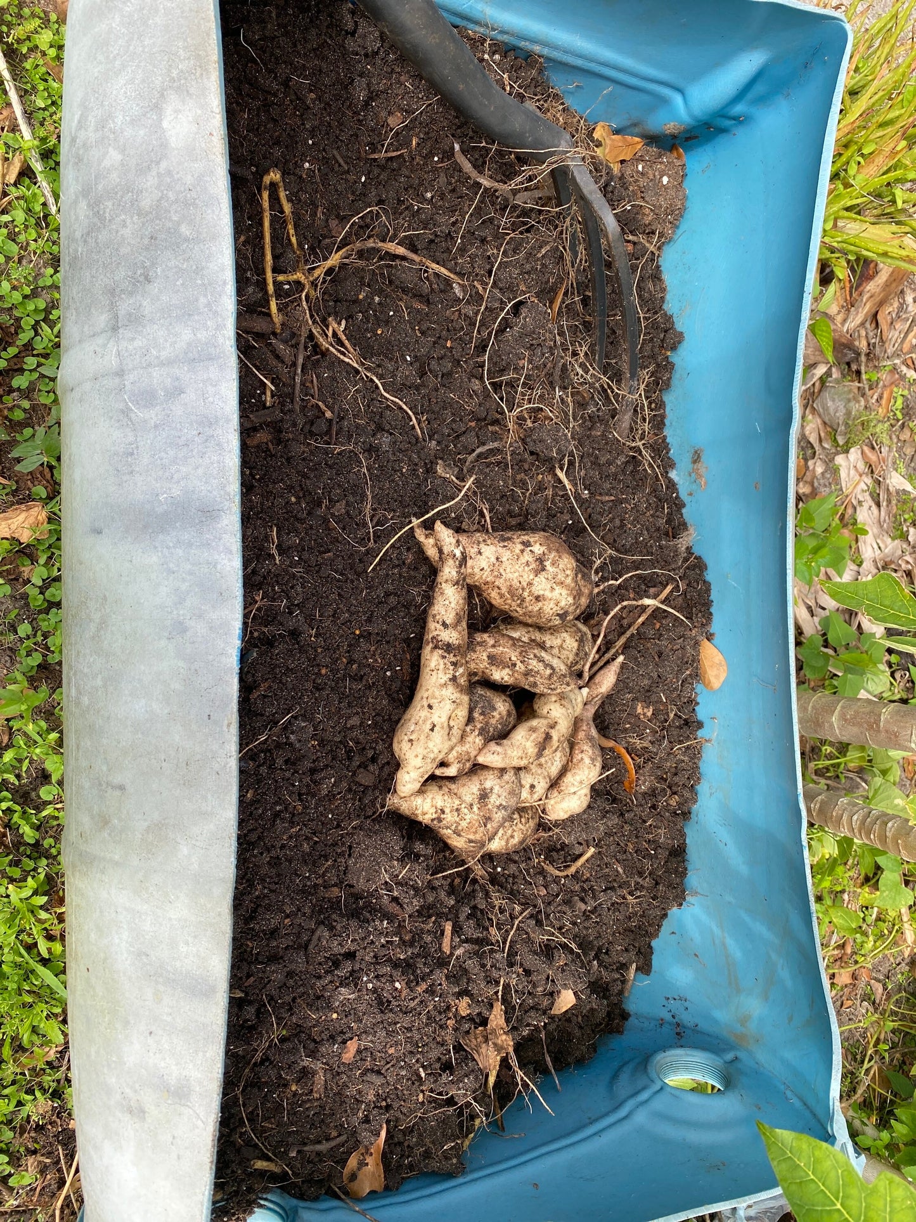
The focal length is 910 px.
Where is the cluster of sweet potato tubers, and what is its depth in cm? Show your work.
Pixel: (478, 720)
Edge pixels: (485, 852), (516, 532)
Apparent size = sqrt((516 - 485)^2 + (852 - 532)^2) = 321 px
Real size ≈ 24.9 cm
Distance from the camera = focal length * real size / apparent size = 910 * 24.9 / 321 = 70.6 cm
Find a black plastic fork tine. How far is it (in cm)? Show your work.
Pixel: (620, 263)
Edge pixels: (582, 163), (632, 392)
Apparent size = sqrt((632 - 582)^2 + (392 - 163)^2) = 234 px
Real size ≈ 19.2 cm
Distance from the camera = focal length * real size / apparent size = 910 * 19.2 / 234 = 74.7 cm
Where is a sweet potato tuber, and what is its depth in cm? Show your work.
Pixel: (437, 673)
Edge pixels: (416, 791), (459, 539)
Apparent size = sqrt((459 - 416)^2 + (791 - 539)^2) = 256 px
Real size ≈ 18.9 cm
Distance from the camera = focal length * real size / apparent size = 910 * 18.9 / 256 = 67.2 cm
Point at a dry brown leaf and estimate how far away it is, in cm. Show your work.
Pixel: (366, 1170)
Edge pixels: (353, 1199), (383, 1124)
Apparent size = sqrt((383 - 353)^2 + (1199 - 1124)^2) = 81 px
Real size ≈ 5.9 cm
Distance from the camera = focal length * real size / apparent size = 910 * 5.9 / 81 = 66.3 cm
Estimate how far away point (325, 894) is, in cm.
66.2
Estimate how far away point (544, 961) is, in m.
0.739
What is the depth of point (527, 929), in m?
0.743
